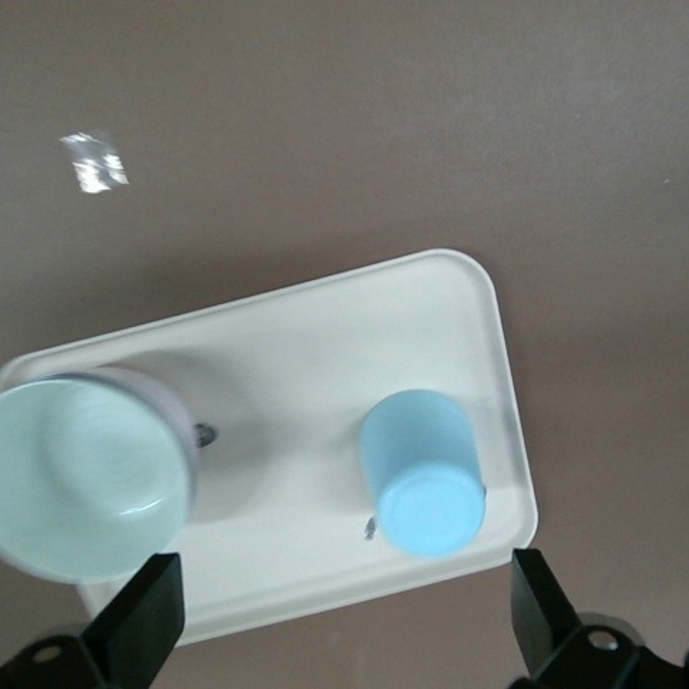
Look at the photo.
Q: Do you know how wide the light blue cup @ <416, 444> is?
A: Approximately 2.3 in.
Q: Please estimate how far the white tray @ <286, 366> lies from the light blue cup @ <416, 444>.
A: Approximately 3.9 in.
